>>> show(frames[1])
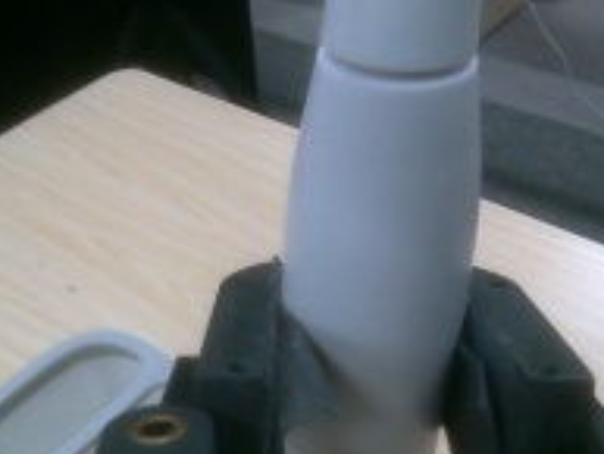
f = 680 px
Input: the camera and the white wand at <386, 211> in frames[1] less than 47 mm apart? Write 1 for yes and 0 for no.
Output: 0
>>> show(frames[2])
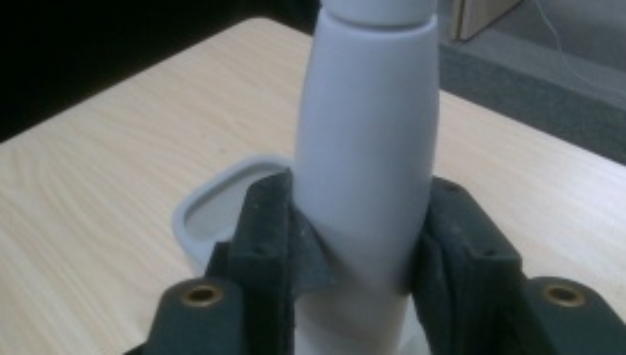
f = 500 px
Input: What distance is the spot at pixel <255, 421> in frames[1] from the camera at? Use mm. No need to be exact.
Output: 72 mm
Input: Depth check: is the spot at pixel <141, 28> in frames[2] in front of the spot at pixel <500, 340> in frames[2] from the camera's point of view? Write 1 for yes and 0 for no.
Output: 0
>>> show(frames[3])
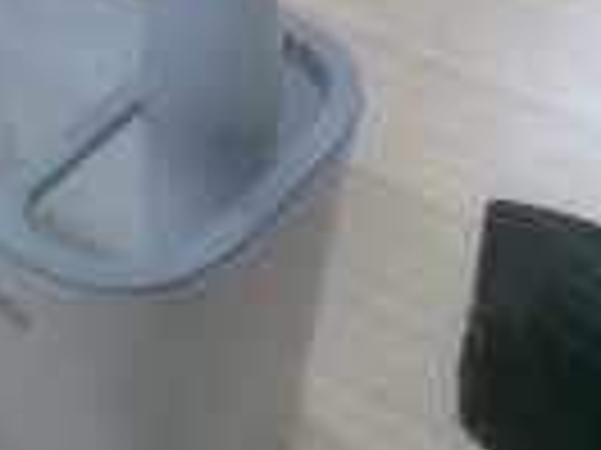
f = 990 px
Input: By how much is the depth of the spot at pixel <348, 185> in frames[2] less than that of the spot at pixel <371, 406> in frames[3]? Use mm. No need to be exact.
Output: 191 mm
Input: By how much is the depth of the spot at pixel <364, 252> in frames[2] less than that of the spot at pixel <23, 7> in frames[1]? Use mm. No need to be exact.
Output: 1018 mm
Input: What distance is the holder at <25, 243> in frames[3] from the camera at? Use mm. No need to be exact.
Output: 154 mm
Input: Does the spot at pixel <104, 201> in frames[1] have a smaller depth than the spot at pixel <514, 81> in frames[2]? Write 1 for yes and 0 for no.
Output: 1
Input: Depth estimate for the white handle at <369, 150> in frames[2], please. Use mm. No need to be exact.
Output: 80 mm
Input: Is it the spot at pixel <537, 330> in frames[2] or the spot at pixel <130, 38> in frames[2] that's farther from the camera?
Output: The spot at pixel <130, 38> in frames[2]
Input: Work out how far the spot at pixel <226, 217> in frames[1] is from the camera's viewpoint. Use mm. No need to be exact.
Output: 448 mm
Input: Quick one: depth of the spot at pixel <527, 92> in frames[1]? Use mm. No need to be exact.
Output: 1738 mm
